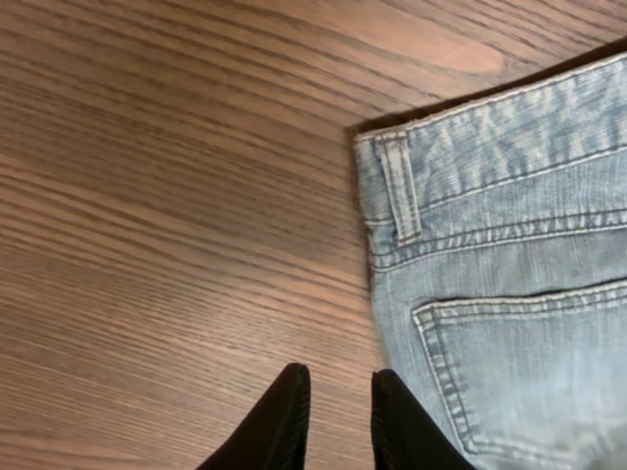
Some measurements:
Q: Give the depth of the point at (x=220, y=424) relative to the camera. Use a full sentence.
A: The camera sees the point at (x=220, y=424) at a depth of 258 millimetres.
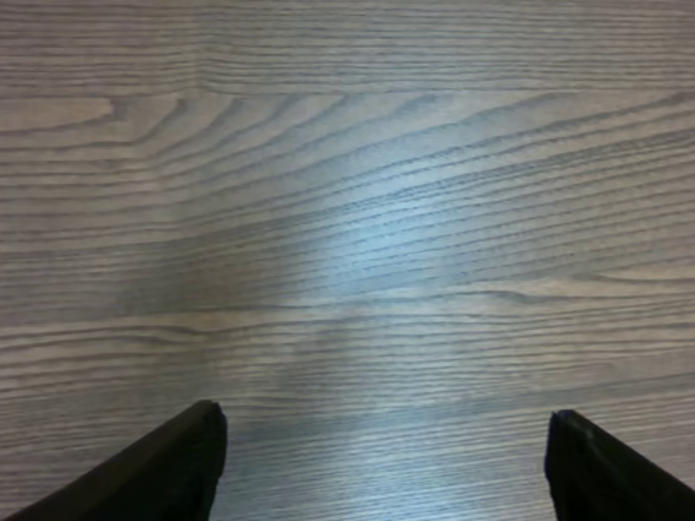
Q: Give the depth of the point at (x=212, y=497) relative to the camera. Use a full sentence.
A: The camera sees the point at (x=212, y=497) at a depth of 94 millimetres.
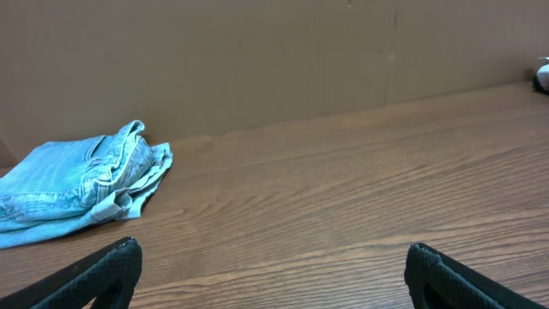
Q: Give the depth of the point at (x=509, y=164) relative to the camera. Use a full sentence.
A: The camera sees the point at (x=509, y=164) at a depth of 400 millimetres.
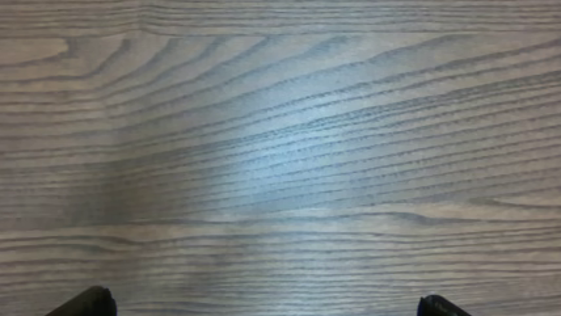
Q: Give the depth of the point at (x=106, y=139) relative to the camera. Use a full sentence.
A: The camera sees the point at (x=106, y=139) at a depth of 273 millimetres.
